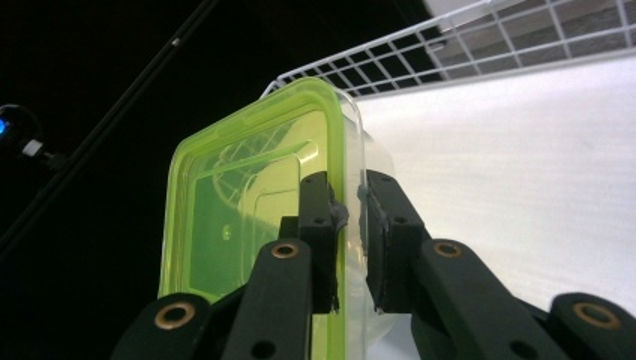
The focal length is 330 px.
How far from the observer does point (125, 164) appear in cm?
105.2

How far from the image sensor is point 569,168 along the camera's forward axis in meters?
0.147

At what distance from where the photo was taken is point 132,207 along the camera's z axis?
1086 millimetres

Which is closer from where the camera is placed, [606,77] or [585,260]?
[585,260]

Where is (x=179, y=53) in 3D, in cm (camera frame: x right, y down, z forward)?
(-47.3, -43.3, 111.3)

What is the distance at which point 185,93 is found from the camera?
3.753 ft

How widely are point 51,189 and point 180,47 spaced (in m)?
0.595

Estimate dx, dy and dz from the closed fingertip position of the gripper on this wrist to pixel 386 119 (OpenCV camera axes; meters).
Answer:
(0.051, -0.059, 0.170)

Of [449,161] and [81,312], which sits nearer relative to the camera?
[449,161]

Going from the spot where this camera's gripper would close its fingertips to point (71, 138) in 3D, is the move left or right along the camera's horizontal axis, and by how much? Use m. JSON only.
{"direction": "left", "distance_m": 0.740}

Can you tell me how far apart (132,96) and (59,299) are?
26.02 inches

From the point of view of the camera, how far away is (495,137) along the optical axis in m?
0.186

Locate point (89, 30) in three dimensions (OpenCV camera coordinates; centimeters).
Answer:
(-67.7, -44.2, 96.0)

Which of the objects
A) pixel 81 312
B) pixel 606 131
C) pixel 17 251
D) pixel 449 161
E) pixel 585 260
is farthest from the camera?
pixel 81 312

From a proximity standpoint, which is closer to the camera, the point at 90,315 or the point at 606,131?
the point at 606,131

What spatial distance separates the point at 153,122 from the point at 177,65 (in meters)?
0.214

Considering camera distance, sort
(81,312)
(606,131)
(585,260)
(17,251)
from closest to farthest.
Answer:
1. (585,260)
2. (606,131)
3. (17,251)
4. (81,312)

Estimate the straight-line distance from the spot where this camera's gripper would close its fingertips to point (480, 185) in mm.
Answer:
101

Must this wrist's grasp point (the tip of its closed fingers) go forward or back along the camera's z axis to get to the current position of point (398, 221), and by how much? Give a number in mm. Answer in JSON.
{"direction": "back", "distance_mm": 32}

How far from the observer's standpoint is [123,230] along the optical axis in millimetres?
1077

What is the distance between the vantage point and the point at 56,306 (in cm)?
98.2

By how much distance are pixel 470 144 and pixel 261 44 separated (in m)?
1.262

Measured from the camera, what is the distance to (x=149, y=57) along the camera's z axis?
1063mm

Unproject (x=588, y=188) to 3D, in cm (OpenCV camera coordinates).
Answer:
(11.5, 0.4, 13.8)

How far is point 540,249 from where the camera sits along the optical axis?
0.137 metres

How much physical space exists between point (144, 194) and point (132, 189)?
1.61 inches

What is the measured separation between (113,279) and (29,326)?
22.9 cm
